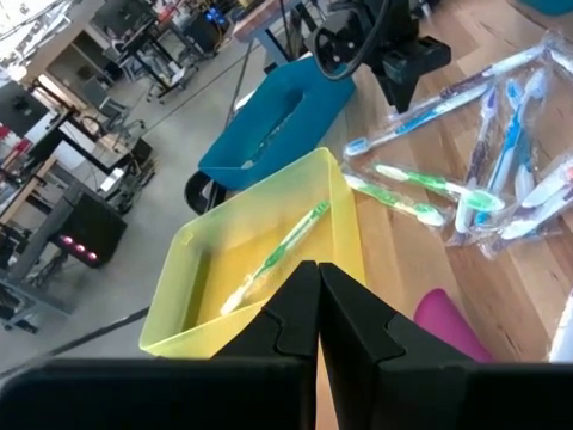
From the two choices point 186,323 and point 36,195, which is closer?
point 186,323

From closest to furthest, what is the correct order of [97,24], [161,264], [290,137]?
[290,137], [161,264], [97,24]

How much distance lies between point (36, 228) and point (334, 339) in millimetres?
4132

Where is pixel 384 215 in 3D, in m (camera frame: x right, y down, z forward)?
(0.107, 0.001, 0.421)

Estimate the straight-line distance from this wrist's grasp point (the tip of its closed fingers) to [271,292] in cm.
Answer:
35.5

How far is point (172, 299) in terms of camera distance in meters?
0.494

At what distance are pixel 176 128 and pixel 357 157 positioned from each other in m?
4.874

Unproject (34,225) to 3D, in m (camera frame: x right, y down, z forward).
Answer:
(-2.349, 0.095, 3.562)

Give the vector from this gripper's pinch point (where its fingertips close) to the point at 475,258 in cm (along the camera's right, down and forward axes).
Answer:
(14.7, 1.6, 21.0)

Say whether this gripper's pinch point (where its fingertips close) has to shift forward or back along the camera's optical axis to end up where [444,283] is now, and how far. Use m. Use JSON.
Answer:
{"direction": "forward", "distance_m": 0.214}

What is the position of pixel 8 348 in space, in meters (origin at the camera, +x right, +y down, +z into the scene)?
(-2.657, 1.275, 3.644)

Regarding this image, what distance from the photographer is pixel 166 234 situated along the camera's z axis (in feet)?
10.369

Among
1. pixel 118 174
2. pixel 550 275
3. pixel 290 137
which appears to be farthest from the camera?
pixel 118 174

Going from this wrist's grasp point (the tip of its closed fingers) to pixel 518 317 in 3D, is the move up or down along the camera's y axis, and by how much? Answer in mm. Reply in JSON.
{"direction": "down", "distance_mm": 52}

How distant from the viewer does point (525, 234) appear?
0.973ft

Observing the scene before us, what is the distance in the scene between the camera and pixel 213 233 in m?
0.554

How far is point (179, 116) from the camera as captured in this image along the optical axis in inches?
210.14

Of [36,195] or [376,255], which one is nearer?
[376,255]

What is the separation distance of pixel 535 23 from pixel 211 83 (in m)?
5.292

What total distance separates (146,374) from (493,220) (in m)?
0.336

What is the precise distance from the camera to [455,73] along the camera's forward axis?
50.8 centimetres

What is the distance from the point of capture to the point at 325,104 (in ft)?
2.021

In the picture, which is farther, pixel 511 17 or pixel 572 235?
pixel 511 17

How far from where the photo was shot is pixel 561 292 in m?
0.262

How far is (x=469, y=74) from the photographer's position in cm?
48.6

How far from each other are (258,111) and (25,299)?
12.132 feet

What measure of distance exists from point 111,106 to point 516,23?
20.596ft
